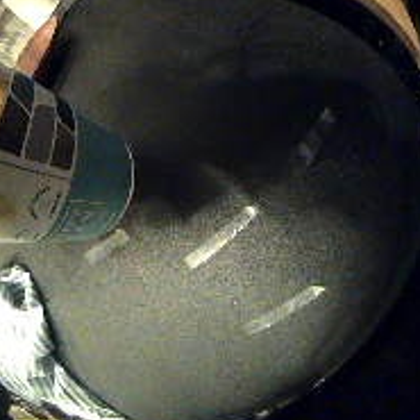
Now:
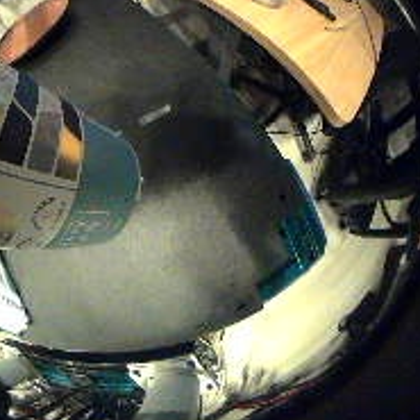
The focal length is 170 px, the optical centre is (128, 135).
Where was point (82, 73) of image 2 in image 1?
[113, 98]
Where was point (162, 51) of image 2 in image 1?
[237, 12]
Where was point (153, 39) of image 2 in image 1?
[208, 3]
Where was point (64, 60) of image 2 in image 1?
[77, 90]
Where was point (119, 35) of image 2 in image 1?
[146, 21]
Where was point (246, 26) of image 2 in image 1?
out of view
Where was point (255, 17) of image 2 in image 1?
out of view
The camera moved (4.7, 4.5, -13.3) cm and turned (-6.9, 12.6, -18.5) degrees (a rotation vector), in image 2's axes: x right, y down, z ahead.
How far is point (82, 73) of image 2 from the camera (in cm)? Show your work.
Match in image 1: (113, 98)
Lens distortion: small
Corrected for the turn = (113, 98) rotated by (6.9, -12.6, 18.5) degrees = (91, 65)
Parallax in x = 91 - 82 = 9 px, too small to triangulate
Depth by eye ≈ 28.4 cm
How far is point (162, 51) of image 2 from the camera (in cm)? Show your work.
Match in image 1: (237, 12)
Lens distortion: too large to triangulate
Depth by eye ≈ 25.1 cm
